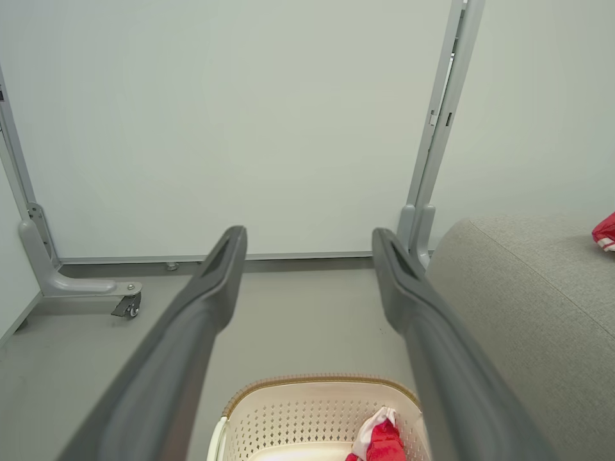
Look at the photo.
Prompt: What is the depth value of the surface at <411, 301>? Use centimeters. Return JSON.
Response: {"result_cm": 7.8}

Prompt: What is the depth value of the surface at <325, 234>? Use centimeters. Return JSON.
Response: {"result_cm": 91.3}

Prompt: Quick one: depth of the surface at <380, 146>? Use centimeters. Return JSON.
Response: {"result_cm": 81.7}

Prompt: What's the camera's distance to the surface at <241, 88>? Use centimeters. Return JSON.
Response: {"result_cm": 68.6}

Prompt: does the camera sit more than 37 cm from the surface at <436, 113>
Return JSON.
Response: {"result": true}

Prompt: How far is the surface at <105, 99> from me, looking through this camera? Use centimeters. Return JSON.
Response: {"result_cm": 64.4}

